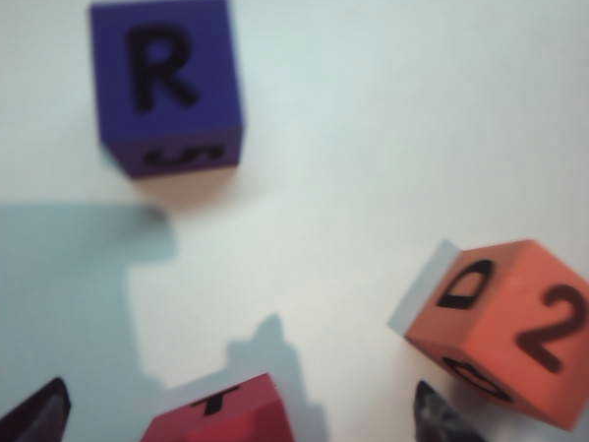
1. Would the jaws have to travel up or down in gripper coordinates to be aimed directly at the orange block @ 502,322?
down
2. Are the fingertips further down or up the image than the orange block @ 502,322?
down
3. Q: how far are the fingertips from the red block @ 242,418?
5.5cm
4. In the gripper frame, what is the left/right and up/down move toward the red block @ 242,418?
left by 0.4cm; down by 4.7cm
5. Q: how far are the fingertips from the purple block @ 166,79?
10.9cm
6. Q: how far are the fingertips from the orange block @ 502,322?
10.9cm
